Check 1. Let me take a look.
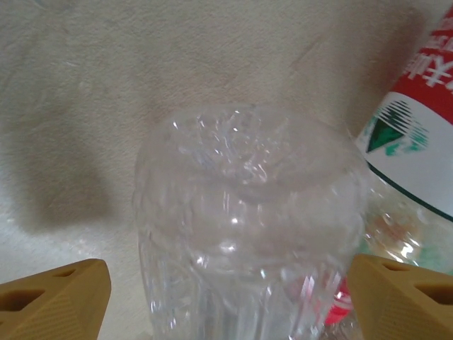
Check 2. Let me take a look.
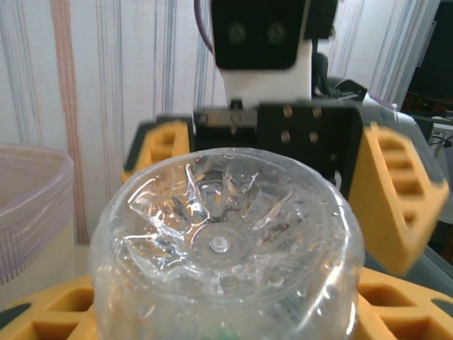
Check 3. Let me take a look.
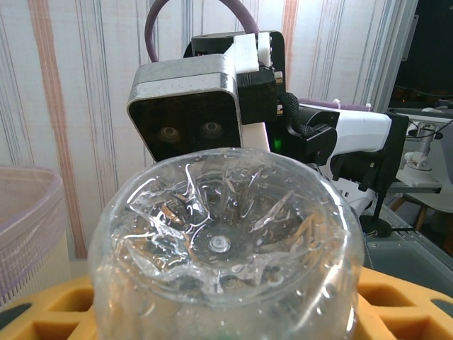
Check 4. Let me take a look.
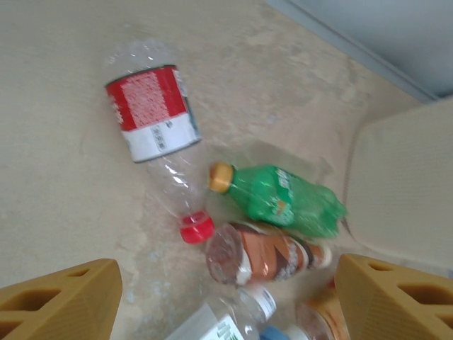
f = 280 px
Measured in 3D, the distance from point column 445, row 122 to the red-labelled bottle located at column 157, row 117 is 32.1 centimetres.
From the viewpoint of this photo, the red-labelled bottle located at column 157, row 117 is 21.2 centimetres away.
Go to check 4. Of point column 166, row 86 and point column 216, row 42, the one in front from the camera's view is point column 166, row 86.
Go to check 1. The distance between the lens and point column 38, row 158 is 8.4 centimetres.
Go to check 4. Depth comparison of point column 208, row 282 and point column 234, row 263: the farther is point column 208, row 282.
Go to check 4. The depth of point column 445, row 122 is 31.2 centimetres.
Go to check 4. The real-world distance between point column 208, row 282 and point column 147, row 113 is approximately 18.4 centimetres.
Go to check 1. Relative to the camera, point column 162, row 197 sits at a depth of 10.9 centimetres.
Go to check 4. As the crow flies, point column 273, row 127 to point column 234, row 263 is 18.2 centimetres.
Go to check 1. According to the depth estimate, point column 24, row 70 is 7.2 centimetres from the camera.
